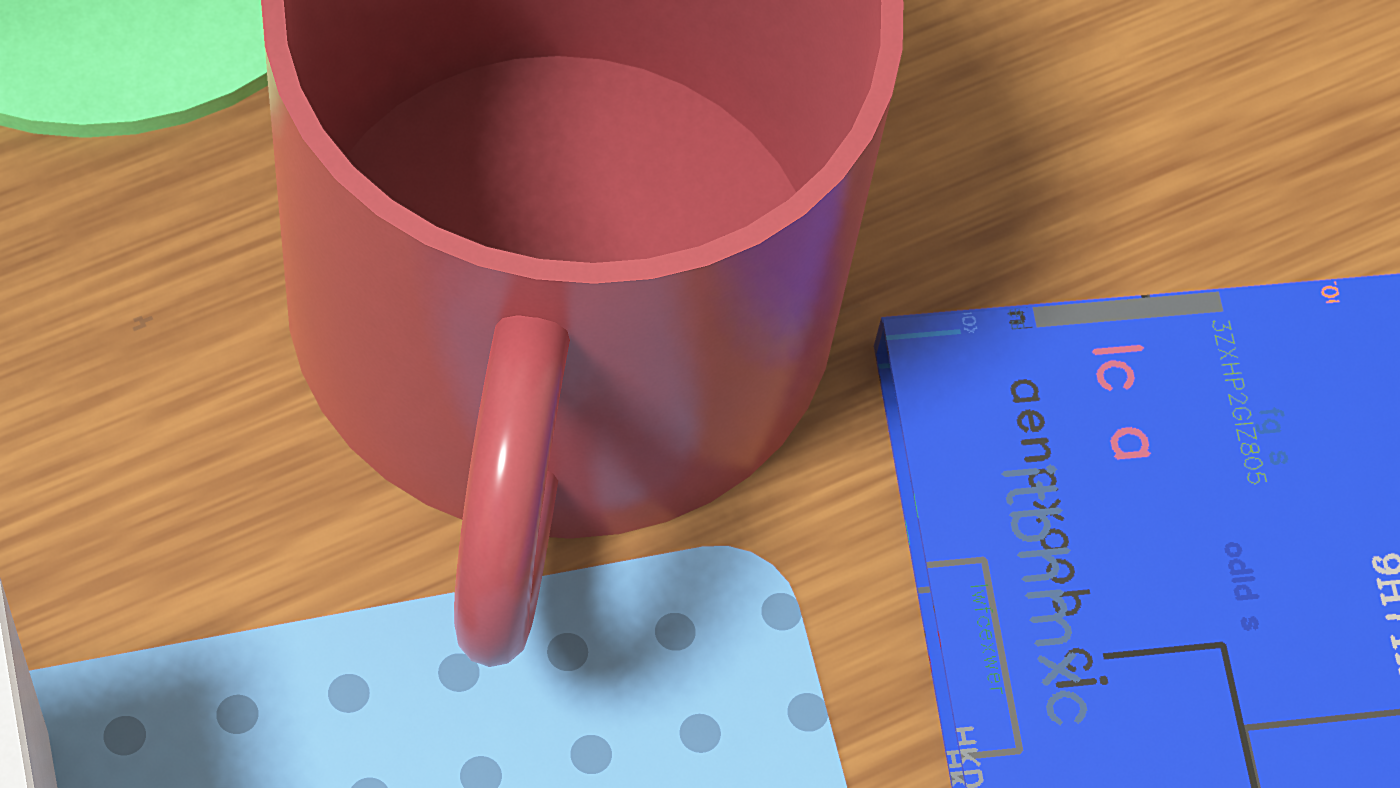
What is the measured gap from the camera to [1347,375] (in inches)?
19.21

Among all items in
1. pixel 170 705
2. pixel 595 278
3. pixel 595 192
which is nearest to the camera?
pixel 595 278

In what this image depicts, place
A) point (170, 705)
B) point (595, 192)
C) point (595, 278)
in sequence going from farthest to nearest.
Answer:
point (595, 192) → point (170, 705) → point (595, 278)

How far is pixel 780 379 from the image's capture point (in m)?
0.459

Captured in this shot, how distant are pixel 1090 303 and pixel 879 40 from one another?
0.264 ft

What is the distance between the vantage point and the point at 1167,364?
487mm

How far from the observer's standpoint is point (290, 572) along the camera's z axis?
0.472 meters

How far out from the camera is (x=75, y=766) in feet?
1.494

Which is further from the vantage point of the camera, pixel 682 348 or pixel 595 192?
pixel 595 192

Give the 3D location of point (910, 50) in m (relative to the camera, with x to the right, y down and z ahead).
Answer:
(0.035, -0.056, 0.521)

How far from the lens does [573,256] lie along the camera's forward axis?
494mm

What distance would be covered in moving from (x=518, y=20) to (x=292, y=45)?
0.067 m

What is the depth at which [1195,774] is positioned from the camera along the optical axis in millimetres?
457

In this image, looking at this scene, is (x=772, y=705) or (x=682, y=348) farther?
(x=772, y=705)

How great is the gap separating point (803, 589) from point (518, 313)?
8.4cm

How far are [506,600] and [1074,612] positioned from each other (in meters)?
0.097

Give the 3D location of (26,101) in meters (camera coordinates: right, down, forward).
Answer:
(-0.106, -0.046, 0.500)

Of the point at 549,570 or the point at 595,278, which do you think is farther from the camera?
the point at 549,570

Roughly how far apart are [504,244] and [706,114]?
40mm

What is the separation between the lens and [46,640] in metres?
0.464

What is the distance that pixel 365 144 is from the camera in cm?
50.0

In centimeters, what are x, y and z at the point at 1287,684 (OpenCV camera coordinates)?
(8.6, 4.2, 46.4)

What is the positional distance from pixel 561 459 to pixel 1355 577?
0.395 feet
